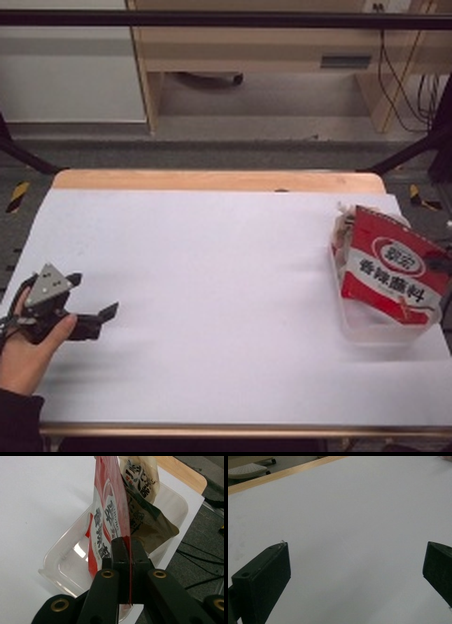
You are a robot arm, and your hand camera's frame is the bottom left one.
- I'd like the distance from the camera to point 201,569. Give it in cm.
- About 103.4 centimeters from the camera.
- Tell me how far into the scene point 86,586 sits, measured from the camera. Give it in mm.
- I'd estimate 275 millimeters.
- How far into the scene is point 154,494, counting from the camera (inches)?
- The camera is 8.3 inches from point 154,494.
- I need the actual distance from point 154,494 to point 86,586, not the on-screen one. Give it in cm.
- approx 19.2 centimeters
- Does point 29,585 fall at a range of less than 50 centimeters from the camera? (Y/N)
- Y
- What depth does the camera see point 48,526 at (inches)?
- Estimated at 11.9 inches.
